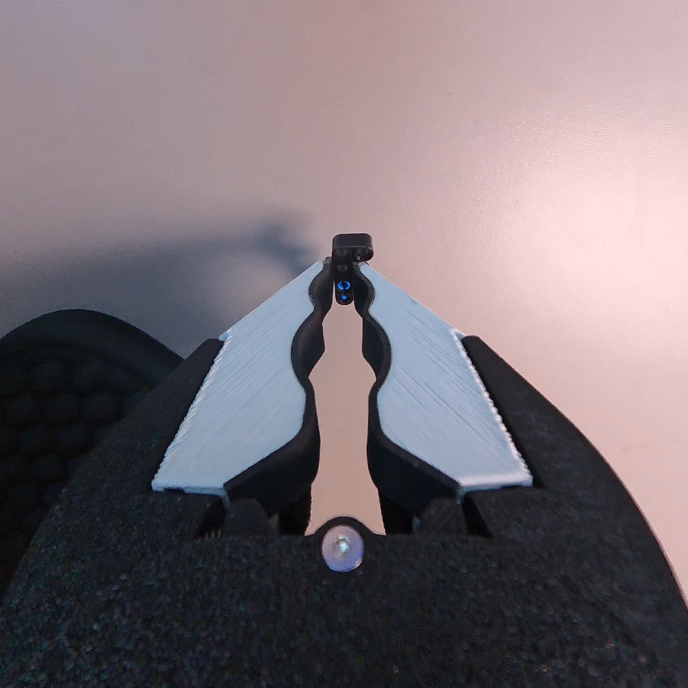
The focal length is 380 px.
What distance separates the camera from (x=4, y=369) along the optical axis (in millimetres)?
165

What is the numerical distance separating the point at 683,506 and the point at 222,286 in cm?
29.9

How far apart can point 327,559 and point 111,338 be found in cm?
15.5

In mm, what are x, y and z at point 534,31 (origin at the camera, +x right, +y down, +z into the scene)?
(74, -123, 135)

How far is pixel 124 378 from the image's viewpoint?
171 millimetres

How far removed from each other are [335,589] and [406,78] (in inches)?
6.50

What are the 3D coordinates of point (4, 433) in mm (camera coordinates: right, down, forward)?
(-152, 38, 177)

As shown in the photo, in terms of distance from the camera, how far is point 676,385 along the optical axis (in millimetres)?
207

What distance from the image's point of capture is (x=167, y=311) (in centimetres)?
17.8

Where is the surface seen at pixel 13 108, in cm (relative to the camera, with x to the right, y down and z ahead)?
(-12.8, -9.2, 14.0)

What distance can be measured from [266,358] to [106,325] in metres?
0.120

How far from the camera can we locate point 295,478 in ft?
0.246

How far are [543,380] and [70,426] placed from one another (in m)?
0.229

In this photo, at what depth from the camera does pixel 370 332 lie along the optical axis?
107 mm

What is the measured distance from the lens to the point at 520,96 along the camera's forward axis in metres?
0.145

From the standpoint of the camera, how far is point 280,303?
108mm

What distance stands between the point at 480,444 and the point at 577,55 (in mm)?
164

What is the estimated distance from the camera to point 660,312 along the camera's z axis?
189 millimetres
